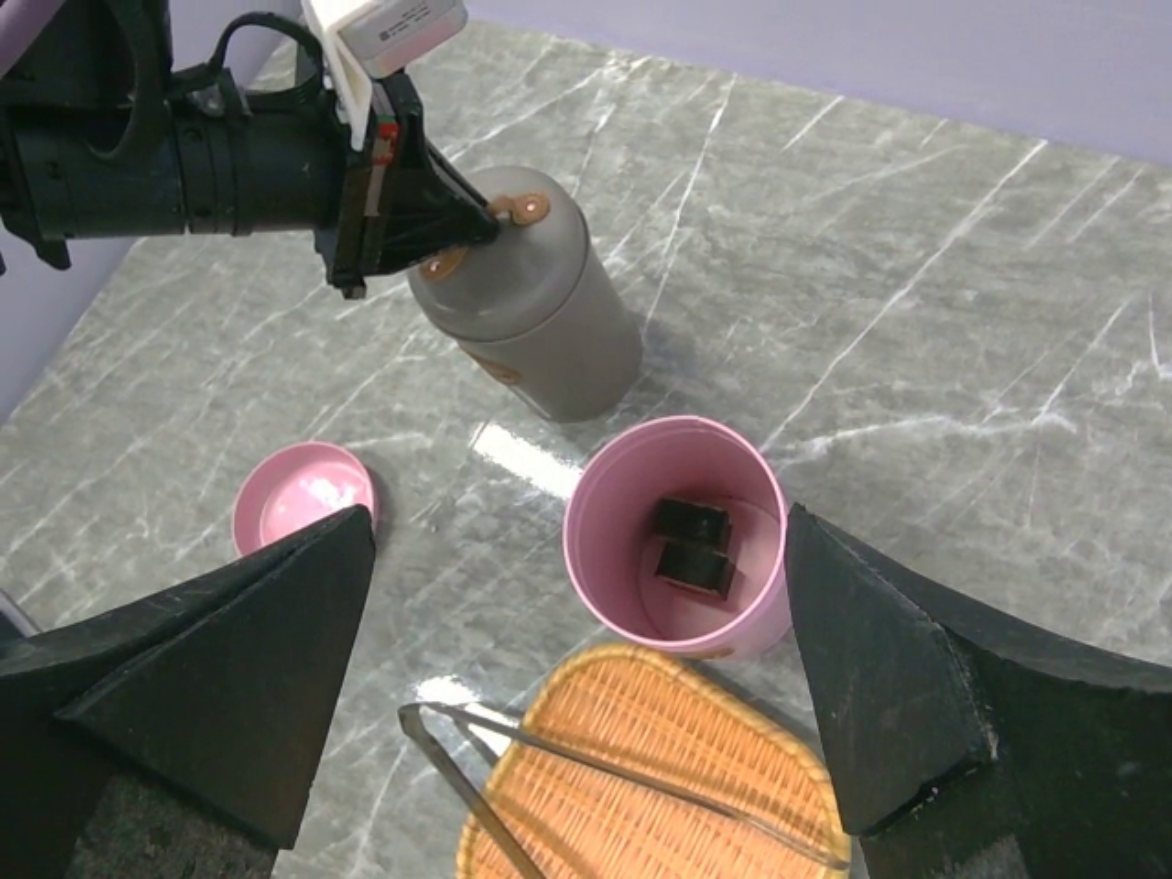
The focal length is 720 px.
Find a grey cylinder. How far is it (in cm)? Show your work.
Location: (531, 306)
Edges: (477, 360), (589, 239)
Span in pixels = √((589 − 477)² + (360 − 239)²) = 165 px
Actual span ≈ 9.9 cm
Distance from the camera = focal length × actual span ÷ span in pixels = 720 × 9.9 ÷ 165 = 43.2 cm
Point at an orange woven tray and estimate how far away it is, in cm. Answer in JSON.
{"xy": [619, 704], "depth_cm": 44.4}
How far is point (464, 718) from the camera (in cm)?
48.3
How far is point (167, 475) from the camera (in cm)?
64.2
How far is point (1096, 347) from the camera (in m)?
0.446
